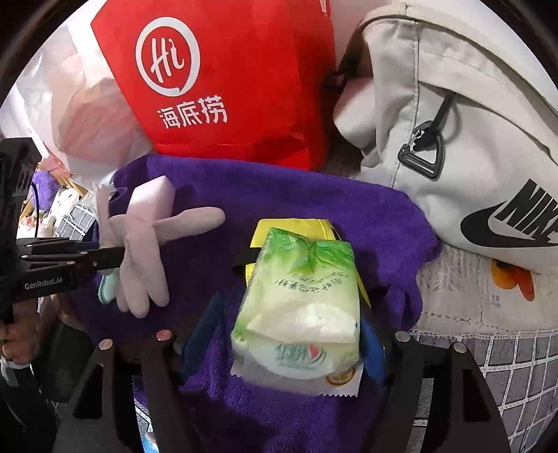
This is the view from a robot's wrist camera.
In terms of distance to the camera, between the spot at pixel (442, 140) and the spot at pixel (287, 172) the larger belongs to the spot at pixel (287, 172).
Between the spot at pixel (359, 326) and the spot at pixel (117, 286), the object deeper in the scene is the spot at pixel (117, 286).
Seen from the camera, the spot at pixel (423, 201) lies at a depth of 13.2 cm.
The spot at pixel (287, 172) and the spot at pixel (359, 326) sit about 13.3 cm from each other.
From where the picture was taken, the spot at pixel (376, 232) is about 14.2 cm away.
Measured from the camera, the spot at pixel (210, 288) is 16.1 cm away.
